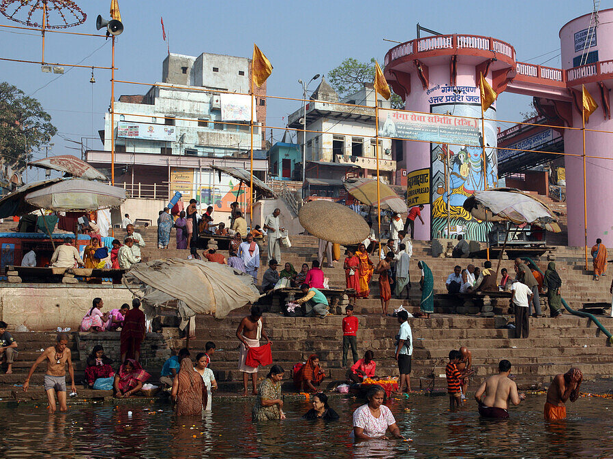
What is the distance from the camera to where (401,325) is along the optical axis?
1148 centimetres

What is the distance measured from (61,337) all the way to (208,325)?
3.51m

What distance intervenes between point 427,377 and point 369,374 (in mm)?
1618

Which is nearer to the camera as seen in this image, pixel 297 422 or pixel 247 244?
pixel 297 422

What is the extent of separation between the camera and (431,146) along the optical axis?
27.7 metres

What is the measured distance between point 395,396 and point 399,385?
0.50m

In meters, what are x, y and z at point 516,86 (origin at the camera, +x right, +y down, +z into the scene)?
(8.87, -6.07, 30.25)

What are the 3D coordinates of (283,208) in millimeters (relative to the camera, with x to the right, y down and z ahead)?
(-1118, -1039, 35008)

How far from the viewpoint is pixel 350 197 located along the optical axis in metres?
34.3

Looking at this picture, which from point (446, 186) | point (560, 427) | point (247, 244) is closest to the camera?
point (560, 427)

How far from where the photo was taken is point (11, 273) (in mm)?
13825

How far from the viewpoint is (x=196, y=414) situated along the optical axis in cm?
944

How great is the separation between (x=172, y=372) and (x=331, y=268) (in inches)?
275

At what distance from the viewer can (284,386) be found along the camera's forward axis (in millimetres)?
11588

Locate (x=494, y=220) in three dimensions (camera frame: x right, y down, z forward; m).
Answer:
(5.03, -0.23, 19.12)

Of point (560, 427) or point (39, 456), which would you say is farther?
point (560, 427)

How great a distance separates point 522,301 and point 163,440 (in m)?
8.35

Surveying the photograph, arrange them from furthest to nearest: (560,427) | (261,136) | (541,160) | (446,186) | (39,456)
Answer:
(261,136)
(541,160)
(446,186)
(560,427)
(39,456)

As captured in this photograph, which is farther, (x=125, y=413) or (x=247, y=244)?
(x=247, y=244)

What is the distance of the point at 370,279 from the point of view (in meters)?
16.9

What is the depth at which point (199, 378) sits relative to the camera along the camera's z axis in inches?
373

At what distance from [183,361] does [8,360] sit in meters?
3.59

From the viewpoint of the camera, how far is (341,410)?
10.1 metres
